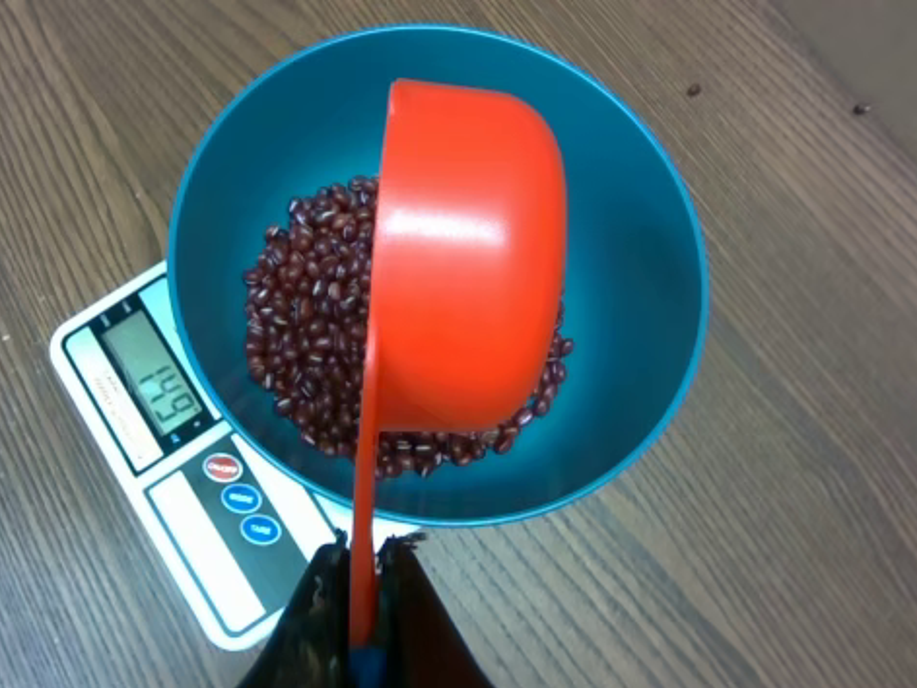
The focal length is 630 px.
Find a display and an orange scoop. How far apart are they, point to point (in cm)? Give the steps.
Display: at (135, 341), depth: about 26.5 cm
Orange scoop: at (471, 226), depth: about 10.1 cm
Offset across the image: about 11.9 cm
Depth offset = 26.5 - 10.1 = 16.4 cm
Straight-line distance = sqrt(offset across the image^2 + depth offset^2) = sqrt(11.9^2 + 16.4^2) = 20.3 cm
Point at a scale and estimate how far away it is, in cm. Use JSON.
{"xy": [237, 523], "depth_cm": 24.8}
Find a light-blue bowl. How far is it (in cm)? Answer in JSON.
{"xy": [294, 138], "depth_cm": 23.3}
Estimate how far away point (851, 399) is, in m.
0.305
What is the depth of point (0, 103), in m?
0.311
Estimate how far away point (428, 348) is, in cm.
10.3
